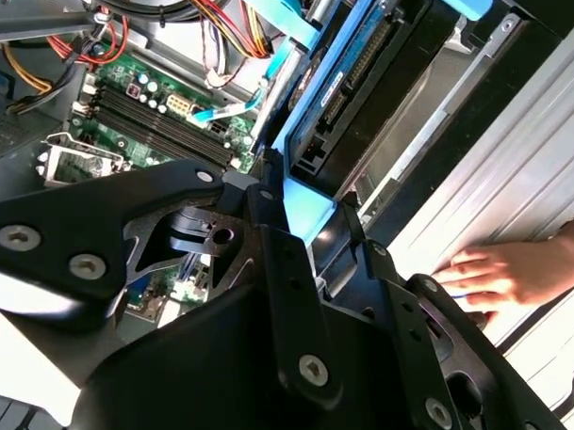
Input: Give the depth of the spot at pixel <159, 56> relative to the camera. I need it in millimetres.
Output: Maybe 327 millimetres.
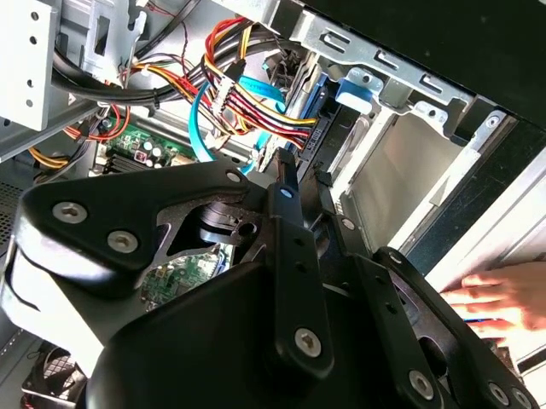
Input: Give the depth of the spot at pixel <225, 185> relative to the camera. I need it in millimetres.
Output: Maybe 105 millimetres.
